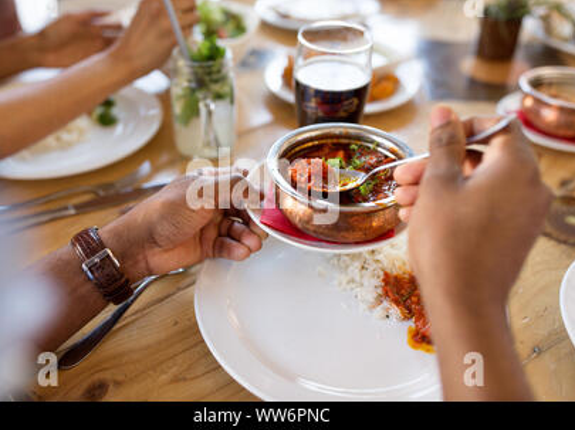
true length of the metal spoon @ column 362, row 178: 192 mm
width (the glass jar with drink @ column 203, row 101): 69 mm
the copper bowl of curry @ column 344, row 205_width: 126 mm
